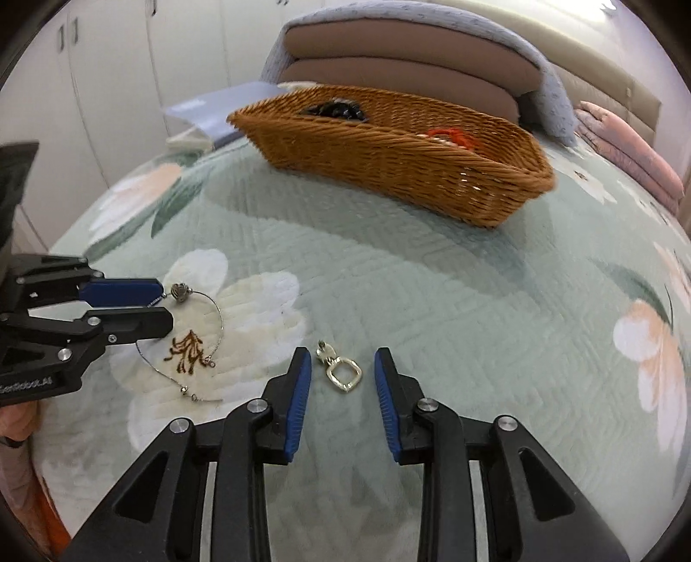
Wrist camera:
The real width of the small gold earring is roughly 12 mm.
